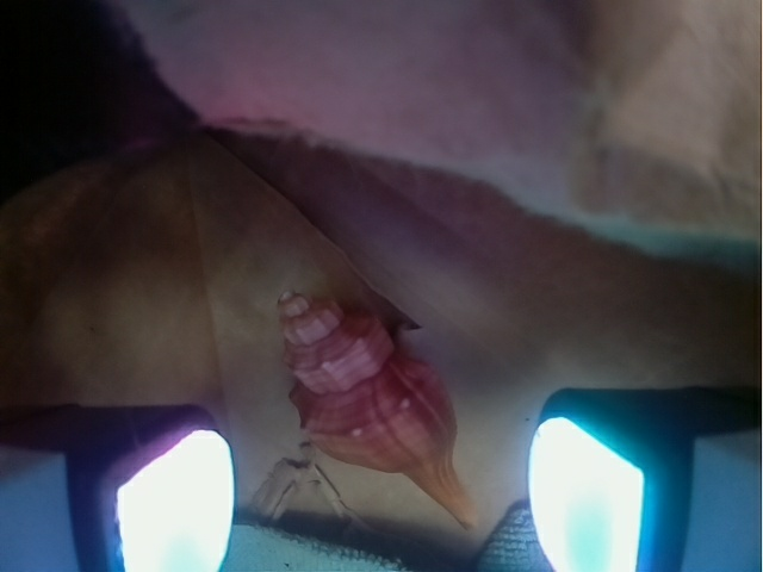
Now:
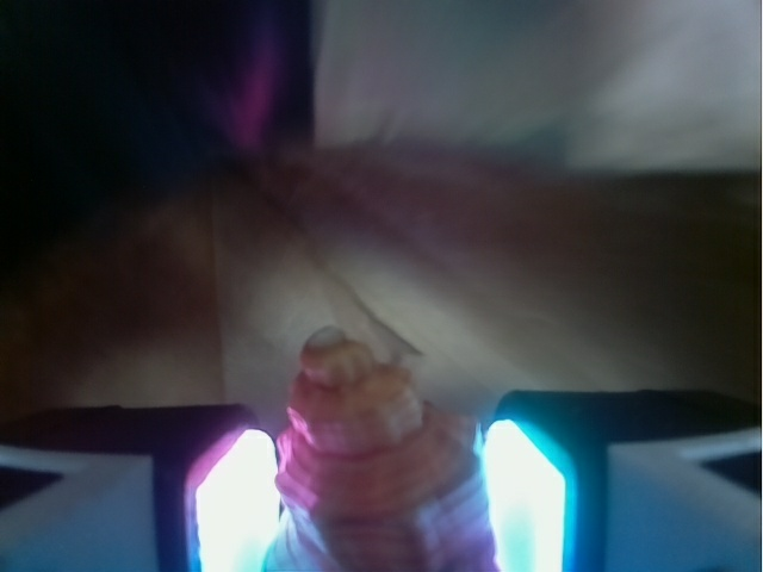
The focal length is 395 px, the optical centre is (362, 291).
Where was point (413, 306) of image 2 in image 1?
[412, 271]
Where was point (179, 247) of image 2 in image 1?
[158, 215]
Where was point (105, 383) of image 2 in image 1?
[102, 359]
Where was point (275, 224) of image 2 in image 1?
[259, 185]
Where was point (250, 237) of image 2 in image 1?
[233, 201]
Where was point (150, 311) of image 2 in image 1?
[136, 285]
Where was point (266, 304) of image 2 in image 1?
[255, 273]
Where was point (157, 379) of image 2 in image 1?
[152, 354]
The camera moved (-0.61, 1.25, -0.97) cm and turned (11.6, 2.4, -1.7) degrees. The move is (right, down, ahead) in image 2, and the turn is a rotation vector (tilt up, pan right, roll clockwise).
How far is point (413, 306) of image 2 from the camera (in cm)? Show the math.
Match in image 1: (412, 271)
Lens distortion: small
Without the rotation = (412, 271) rotated by (-11.6, -2.4, 1.7) degrees = (395, 353)
Parallax in y = 353 - 306 = 47 px
Pixels from centre = 353 - 291 = 62 px
Depth = (focal length * move down - pixels from centre * move ahead) / parallax = (395 * 1.25 - 62 * (-0.97)) / 47 = (493.75 - (-60.14)) / 47 = 553.89 / 47 = 11.8 cm
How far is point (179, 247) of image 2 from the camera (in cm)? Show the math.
Match in image 1: (158, 215)
Lens distortion: small
Without the rotation = (158, 215) rotated by (-11.6, -2.4, 1.7) degrees = (142, 289)
Parallax in y = 289 - 247 = 42 px
Pixels from centre = 289 - 291 = -2 px
Depth = (focal length * move down - pixels from centre * move ahead) / parallax = (395 * 1.25 - (-2) * (-0.97)) / 42 = (493.75 - 1.94) / 42 = 491.81 / 42 = 11.7 cm
